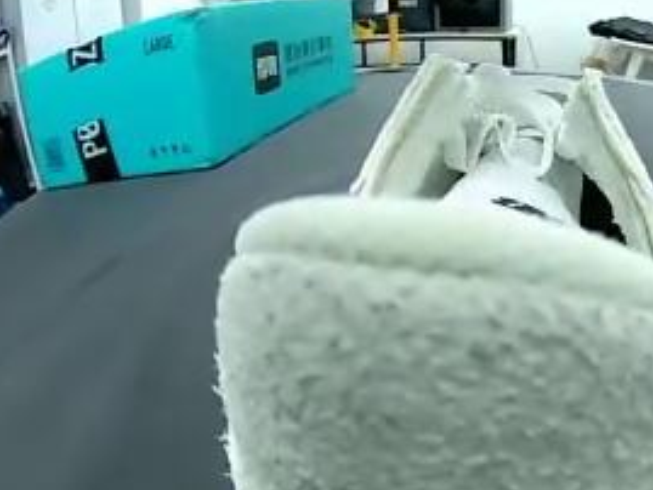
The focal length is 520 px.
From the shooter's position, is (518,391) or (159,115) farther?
(159,115)

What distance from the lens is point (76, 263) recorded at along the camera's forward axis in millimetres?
352

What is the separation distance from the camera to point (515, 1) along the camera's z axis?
270.4cm

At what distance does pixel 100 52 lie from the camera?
0.47 metres

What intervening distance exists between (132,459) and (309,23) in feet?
1.93

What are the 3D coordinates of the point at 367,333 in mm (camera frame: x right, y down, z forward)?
(4, 8, 48)

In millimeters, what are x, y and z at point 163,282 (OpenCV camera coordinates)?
(-97, 18, 293)

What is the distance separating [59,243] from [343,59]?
0.50 metres

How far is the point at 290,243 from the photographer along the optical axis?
0.171 feet

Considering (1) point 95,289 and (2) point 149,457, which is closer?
(2) point 149,457

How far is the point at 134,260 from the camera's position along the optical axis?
1.080 feet

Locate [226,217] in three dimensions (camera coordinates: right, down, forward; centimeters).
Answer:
(-7.2, -2.1, 36.6)

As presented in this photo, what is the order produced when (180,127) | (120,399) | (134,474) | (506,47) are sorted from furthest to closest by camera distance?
1. (506,47)
2. (180,127)
3. (120,399)
4. (134,474)

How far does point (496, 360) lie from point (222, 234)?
0.31 metres

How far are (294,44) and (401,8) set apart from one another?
2.31 m

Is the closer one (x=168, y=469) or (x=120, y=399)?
(x=168, y=469)

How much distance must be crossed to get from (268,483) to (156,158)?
1.622 feet

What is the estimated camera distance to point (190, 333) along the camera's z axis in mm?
240

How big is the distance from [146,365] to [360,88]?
0.66m

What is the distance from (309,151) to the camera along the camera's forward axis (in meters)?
0.49

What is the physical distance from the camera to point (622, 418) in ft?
0.14

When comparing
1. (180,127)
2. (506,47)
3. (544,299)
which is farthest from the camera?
(506,47)

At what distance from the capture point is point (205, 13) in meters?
0.44
